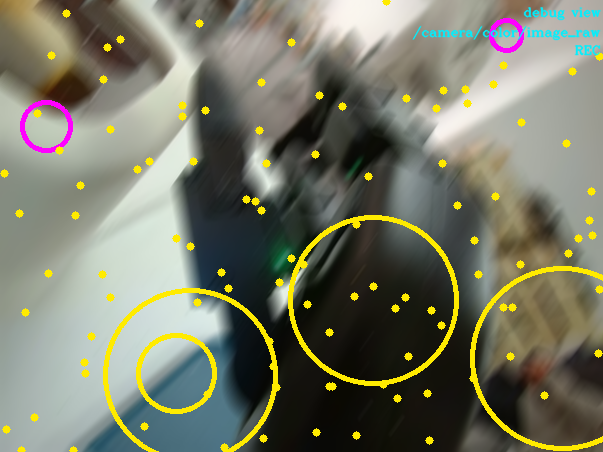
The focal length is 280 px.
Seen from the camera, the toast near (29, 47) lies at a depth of 0.078 meters.
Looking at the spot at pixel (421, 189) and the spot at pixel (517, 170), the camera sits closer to the spot at pixel (421, 189).
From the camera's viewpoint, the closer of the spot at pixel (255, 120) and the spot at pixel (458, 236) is the spot at pixel (458, 236).
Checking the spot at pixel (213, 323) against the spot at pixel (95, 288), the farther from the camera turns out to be the spot at pixel (213, 323).
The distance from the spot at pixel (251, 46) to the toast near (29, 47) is 2.881 meters.
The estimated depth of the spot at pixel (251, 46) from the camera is 2.518 meters.
